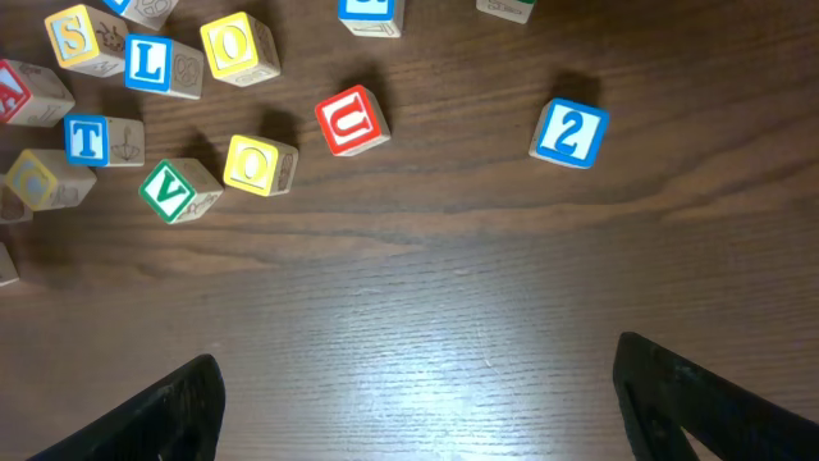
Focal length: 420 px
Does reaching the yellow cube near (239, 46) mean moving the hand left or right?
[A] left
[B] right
[A] left
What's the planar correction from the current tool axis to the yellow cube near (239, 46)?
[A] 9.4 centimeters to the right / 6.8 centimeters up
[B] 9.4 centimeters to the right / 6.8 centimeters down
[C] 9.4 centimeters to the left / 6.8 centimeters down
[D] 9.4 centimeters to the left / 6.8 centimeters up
[D] 9.4 centimeters to the left / 6.8 centimeters up
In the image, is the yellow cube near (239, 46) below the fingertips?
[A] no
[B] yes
[A] no
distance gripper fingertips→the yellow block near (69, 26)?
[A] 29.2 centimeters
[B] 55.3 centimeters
[A] 29.2 centimeters
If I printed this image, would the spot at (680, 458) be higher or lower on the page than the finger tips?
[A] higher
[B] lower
[B] lower
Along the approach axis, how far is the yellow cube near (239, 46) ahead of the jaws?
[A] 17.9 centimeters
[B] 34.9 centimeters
[A] 17.9 centimeters
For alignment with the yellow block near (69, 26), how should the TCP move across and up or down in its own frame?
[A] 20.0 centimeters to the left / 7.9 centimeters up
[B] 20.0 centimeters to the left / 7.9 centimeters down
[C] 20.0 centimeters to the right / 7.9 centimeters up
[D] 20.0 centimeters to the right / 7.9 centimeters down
[A] 20.0 centimeters to the left / 7.9 centimeters up
